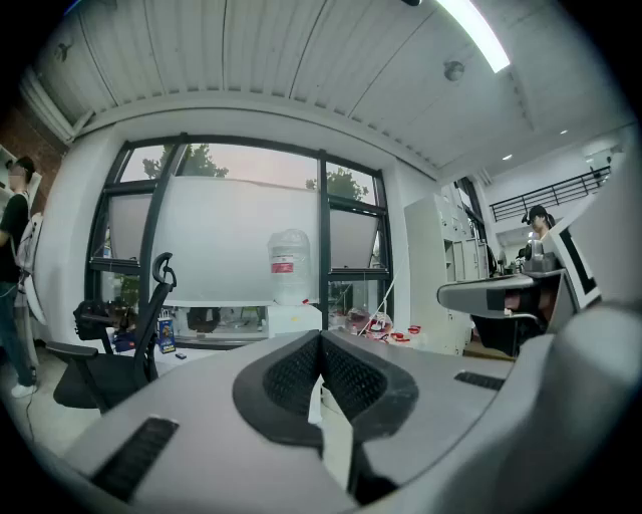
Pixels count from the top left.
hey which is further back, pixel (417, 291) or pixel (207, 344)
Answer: pixel (417, 291)
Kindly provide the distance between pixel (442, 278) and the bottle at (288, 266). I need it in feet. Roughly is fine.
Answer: 5 ft
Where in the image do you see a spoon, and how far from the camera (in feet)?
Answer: I can't see the spoon here.
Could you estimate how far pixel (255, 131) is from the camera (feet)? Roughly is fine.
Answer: 4 ft
